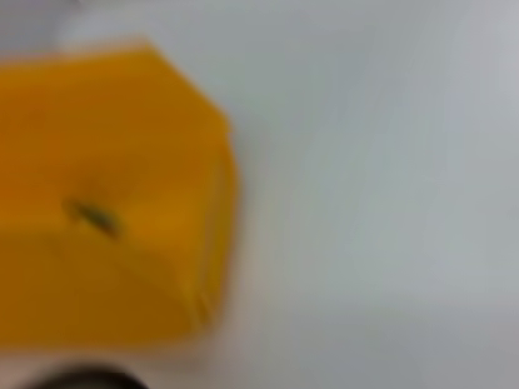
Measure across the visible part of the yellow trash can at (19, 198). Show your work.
Physical size ≈ 17.3 cm
Opposite edges: (3, 65), (37, 348)
Apparent size = √((37 − 3)² + (348 − 65)²) = 285 px
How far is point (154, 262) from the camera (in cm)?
37.0
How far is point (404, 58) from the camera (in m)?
0.542
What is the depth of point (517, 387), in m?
0.361
